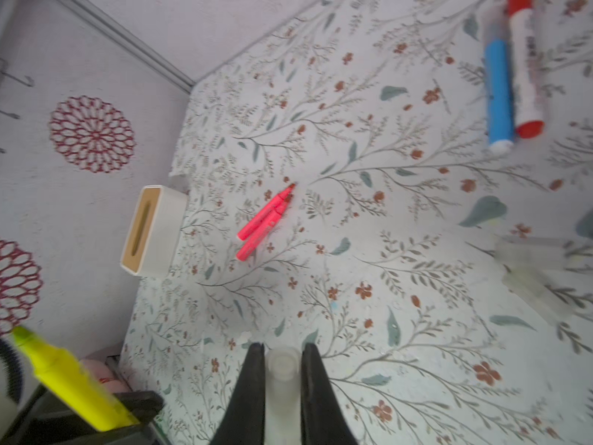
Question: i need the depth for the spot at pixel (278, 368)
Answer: 8.7 cm

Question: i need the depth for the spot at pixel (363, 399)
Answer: 23.7 cm

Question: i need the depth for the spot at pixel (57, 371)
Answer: 12.8 cm

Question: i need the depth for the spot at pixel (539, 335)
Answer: 18.0 cm

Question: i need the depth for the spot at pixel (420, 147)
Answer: 25.8 cm

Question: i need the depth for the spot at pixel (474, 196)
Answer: 22.1 cm

